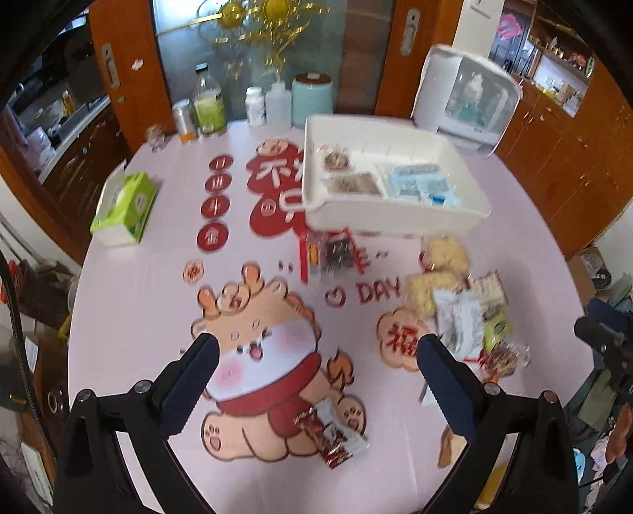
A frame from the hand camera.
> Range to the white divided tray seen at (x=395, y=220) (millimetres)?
352 millimetres
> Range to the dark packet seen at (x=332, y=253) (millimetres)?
349 millimetres
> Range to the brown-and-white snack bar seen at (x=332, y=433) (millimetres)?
232 millimetres
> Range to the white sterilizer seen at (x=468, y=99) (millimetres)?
420 millimetres
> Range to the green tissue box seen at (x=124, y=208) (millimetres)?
314 millimetres
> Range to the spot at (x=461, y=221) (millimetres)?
342 millimetres
